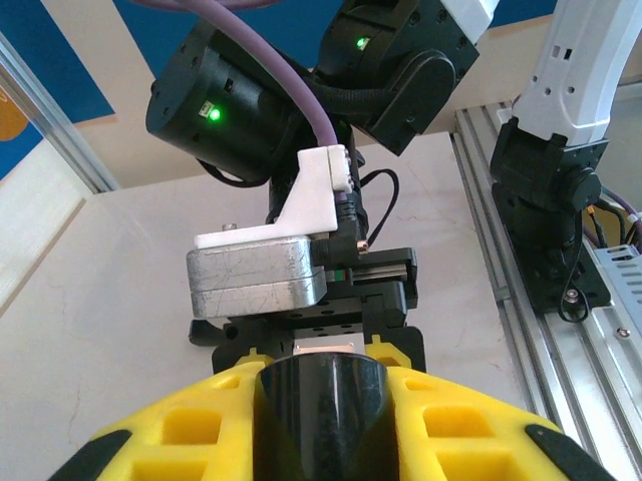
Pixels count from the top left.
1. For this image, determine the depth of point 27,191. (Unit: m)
0.689 meters.
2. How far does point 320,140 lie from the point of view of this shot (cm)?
14.0 centimeters.
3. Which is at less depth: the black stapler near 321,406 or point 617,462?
The black stapler near 321,406.
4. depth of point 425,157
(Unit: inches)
23.9 inches.
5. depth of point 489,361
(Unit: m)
0.370 meters.
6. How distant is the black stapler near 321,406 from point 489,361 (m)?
0.352 meters.
